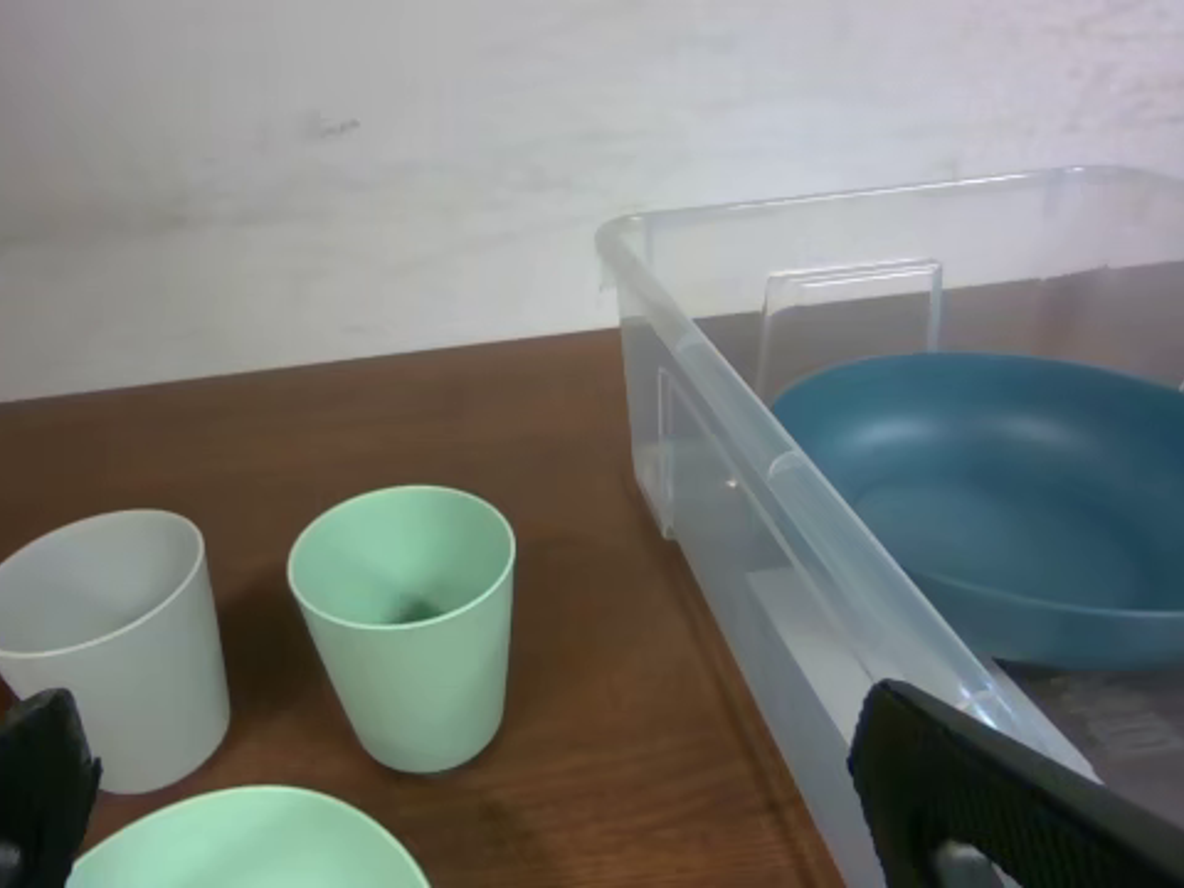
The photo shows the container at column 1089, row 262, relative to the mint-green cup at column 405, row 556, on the right.
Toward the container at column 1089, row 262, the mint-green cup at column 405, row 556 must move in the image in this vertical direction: up.
